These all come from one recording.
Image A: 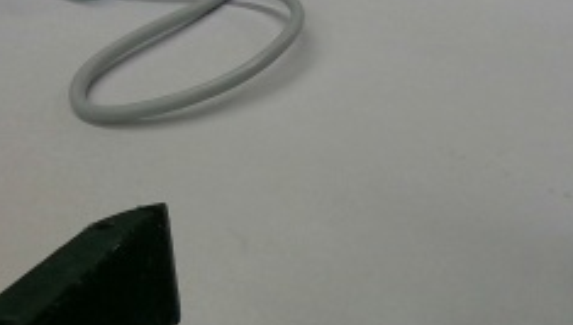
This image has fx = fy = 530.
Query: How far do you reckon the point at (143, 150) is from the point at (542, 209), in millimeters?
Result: About 164 millimeters.
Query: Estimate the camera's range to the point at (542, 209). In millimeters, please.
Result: About 179 millimeters.
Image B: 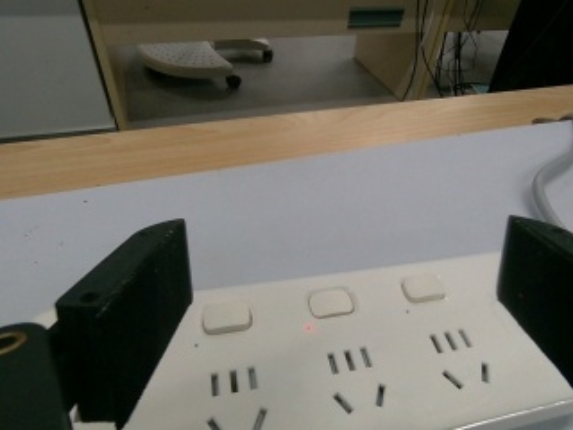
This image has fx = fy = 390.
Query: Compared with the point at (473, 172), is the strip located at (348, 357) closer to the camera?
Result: Yes.
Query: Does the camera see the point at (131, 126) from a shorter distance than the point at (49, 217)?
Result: No.
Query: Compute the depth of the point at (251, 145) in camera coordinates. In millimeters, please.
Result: About 328 millimeters.
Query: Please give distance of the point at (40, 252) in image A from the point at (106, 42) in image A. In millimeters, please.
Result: About 148 millimeters.
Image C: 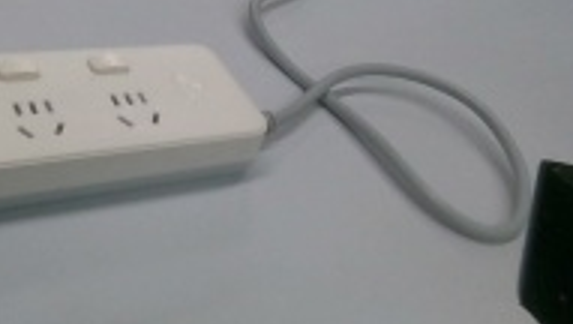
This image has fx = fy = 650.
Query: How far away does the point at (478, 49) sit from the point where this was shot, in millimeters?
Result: About 504 millimeters.
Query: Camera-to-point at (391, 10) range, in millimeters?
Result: About 509 millimeters.
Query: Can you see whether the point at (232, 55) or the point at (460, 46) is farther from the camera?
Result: The point at (460, 46).
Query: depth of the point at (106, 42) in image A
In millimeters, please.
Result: About 314 millimeters.
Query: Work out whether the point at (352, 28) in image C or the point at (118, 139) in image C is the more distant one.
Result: The point at (352, 28) in image C.
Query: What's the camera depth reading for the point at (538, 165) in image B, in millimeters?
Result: About 294 millimeters.
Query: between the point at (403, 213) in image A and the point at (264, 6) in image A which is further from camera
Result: The point at (264, 6) in image A.
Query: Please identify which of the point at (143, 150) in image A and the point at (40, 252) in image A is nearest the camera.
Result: The point at (40, 252) in image A.
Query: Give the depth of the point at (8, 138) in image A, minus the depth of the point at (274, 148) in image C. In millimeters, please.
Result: -75 millimeters.
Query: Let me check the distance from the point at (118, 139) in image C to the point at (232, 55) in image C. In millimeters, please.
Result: About 148 millimeters.
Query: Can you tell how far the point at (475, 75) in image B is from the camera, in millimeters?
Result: About 1775 millimeters.
